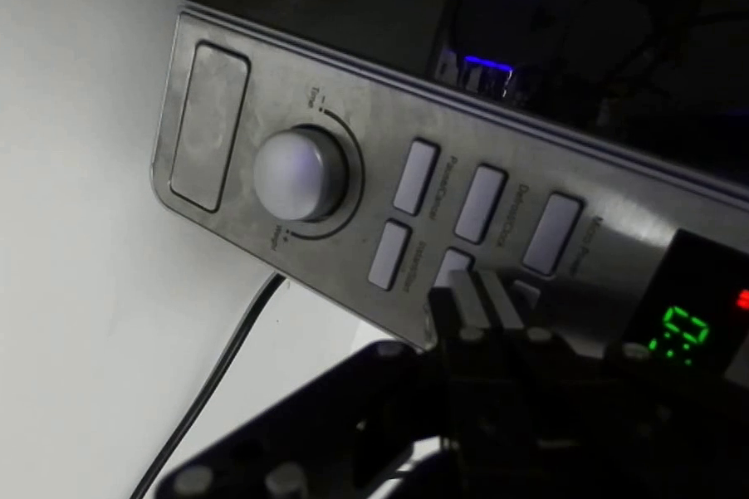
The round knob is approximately 0.032m in width.
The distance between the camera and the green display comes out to 0.143m.
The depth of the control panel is 0.167m.
